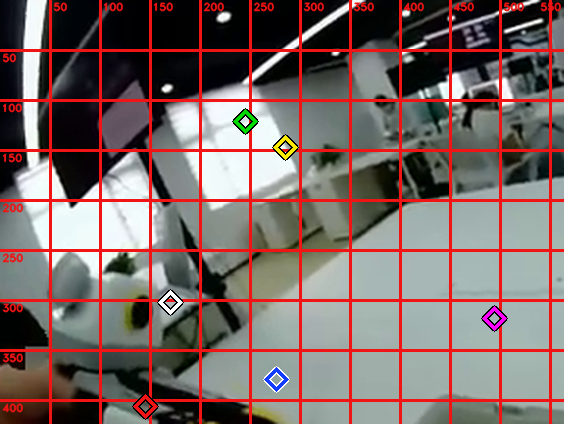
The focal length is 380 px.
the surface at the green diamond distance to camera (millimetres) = 5986
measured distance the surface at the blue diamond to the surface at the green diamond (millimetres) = 5689
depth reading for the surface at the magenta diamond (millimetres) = 464
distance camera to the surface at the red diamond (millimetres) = 179
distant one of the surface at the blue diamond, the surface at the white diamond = surface at the white diamond
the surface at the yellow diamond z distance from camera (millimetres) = 6179
